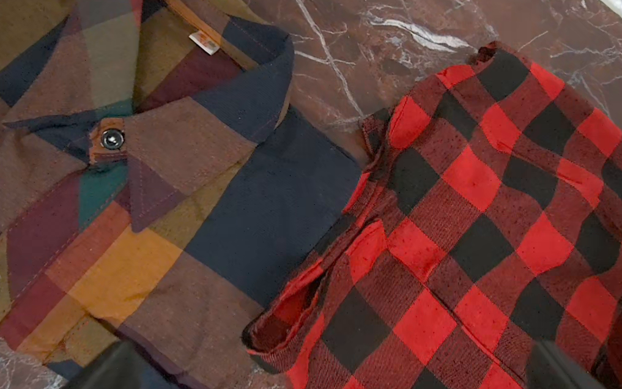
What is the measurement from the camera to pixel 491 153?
34.8 cm

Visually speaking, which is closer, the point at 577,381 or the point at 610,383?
the point at 577,381

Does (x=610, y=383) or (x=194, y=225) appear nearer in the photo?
(x=194, y=225)

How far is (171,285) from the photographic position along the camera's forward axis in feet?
0.854

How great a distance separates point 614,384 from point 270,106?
319 millimetres

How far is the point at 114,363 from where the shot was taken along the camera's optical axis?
0.311ft

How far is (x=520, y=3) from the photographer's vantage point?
0.399m

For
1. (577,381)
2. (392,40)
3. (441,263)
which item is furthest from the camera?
(392,40)

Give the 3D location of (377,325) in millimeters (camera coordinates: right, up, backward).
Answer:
(47, -82, -299)

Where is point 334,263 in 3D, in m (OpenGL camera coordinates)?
(0.016, -0.040, -0.277)

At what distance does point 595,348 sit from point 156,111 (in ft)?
1.244

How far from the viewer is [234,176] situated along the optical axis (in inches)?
10.78

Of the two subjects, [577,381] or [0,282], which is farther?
[0,282]

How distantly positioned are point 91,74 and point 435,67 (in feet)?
0.903

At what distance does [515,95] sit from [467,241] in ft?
0.451

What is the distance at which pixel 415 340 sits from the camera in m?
0.306

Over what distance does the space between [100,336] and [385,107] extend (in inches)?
9.74

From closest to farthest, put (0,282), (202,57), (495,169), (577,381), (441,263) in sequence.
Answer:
(577,381), (0,282), (202,57), (441,263), (495,169)

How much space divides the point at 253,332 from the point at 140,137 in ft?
0.414

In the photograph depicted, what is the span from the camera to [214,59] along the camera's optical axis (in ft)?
0.949

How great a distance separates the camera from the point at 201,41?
0.944 ft

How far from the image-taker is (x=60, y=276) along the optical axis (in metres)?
0.244

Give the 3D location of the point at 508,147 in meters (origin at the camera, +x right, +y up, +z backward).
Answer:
(0.179, 0.040, -0.361)
